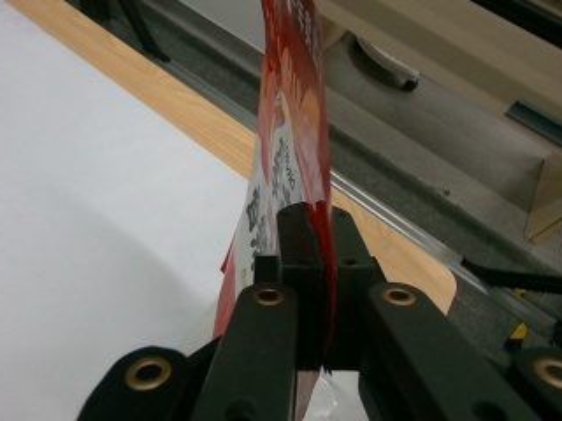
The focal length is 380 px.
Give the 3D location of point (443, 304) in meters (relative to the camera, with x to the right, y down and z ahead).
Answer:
(0.187, 0.109, 0.441)

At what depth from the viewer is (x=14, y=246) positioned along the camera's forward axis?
0.338 m

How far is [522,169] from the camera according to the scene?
65.32 inches

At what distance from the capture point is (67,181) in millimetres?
389

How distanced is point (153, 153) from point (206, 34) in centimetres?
141.1

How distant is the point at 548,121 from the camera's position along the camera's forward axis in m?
1.171

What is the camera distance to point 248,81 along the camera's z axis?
1.586 metres

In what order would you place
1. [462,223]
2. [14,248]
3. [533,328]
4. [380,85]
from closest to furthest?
[14,248]
[533,328]
[462,223]
[380,85]

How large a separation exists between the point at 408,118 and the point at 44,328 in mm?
1633

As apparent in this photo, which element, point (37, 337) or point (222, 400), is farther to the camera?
point (37, 337)

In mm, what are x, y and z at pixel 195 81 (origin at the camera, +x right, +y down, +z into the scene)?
(-332, -504, 1484)

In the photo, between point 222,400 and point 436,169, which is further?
point 436,169

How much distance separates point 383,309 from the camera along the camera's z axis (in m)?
0.067

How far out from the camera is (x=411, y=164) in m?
1.503

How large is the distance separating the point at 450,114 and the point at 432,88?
7.36 inches

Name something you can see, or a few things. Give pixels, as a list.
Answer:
- thin red packet [292, 132]

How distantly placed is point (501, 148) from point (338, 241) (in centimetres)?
191.5

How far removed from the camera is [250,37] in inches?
61.51
